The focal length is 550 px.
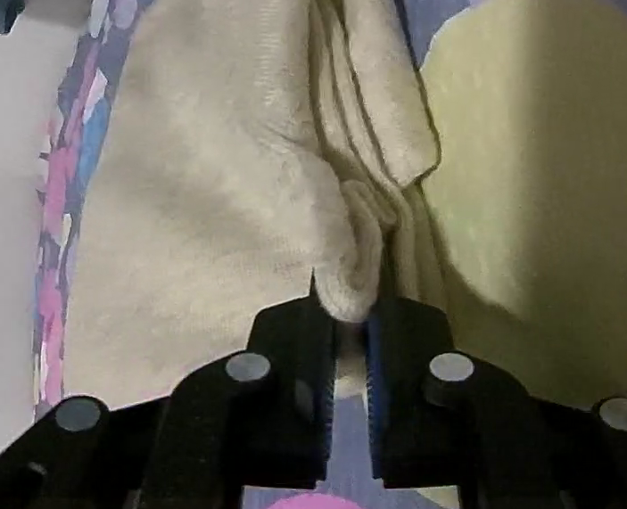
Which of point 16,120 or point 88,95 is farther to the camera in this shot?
point 16,120

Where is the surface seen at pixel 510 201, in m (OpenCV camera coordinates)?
(0.037, -0.009, 0.099)

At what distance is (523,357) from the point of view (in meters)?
0.094

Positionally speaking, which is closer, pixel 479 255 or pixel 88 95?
pixel 479 255

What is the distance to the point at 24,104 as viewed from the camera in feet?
3.534

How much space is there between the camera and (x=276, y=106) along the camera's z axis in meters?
0.130

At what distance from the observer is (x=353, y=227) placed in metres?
0.112

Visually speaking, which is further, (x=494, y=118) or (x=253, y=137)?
(x=253, y=137)

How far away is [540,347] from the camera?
9.1 centimetres

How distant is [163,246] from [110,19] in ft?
1.915

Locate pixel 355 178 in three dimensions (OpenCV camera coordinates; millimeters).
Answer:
(10, -17, 124)

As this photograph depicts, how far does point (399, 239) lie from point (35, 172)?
1.440m

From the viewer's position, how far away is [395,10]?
0.443ft

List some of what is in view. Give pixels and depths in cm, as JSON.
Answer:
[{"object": "cream garment", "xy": [220, 129], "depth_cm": 15.8}]

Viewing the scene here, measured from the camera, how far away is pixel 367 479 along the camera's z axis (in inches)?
4.84

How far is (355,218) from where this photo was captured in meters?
0.113

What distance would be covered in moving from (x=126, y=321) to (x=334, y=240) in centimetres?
12.5

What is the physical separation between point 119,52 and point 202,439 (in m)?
0.573
